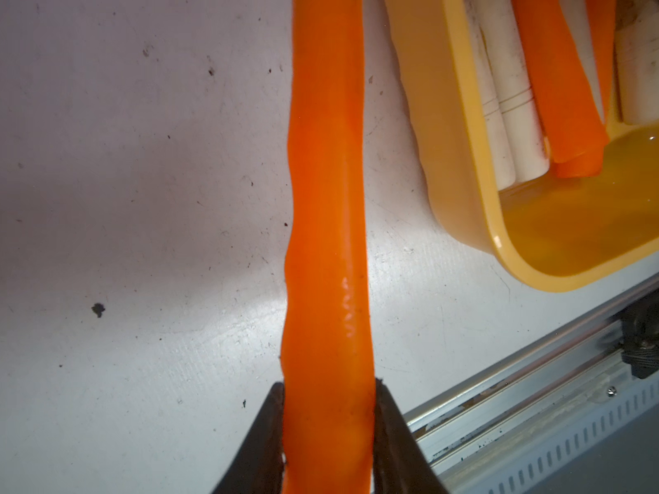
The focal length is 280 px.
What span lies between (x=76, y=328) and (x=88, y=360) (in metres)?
0.018

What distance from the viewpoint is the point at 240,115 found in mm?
150

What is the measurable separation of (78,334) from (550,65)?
0.299m

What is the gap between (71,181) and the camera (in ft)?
0.446

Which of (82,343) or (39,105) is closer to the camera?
(39,105)

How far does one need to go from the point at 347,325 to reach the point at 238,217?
111 mm

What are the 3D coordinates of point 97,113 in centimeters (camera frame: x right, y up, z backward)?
(-11.5, 6.2, -13.4)

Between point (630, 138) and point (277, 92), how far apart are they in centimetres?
27.0

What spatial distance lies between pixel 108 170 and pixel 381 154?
152mm

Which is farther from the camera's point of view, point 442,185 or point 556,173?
point 556,173

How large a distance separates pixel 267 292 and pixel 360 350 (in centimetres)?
10.9

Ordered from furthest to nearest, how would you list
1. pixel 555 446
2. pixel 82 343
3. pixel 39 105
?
pixel 555 446
pixel 82 343
pixel 39 105

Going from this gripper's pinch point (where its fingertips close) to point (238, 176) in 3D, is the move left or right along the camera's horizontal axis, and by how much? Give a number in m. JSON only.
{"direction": "left", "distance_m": 0.050}

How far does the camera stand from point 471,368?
223 millimetres

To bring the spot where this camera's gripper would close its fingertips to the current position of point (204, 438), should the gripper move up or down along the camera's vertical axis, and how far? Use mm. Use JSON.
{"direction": "down", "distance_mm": 66}

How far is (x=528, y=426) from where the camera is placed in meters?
0.249

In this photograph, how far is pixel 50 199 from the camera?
0.135m

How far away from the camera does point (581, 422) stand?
26.5 centimetres

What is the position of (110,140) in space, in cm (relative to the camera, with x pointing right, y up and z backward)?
(-11.1, 5.1, -13.7)

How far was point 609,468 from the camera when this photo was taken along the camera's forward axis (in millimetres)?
288

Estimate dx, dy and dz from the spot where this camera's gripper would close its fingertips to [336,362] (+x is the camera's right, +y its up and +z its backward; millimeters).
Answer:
(4, 21, 23)

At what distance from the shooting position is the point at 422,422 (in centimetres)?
21.8

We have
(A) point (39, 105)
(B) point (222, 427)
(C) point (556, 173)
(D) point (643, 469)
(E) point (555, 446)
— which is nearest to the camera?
(A) point (39, 105)

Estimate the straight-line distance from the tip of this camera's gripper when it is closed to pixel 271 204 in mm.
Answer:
104

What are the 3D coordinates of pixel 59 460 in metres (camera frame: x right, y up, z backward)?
(-0.155, -0.115, -0.156)

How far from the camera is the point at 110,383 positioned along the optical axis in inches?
6.17
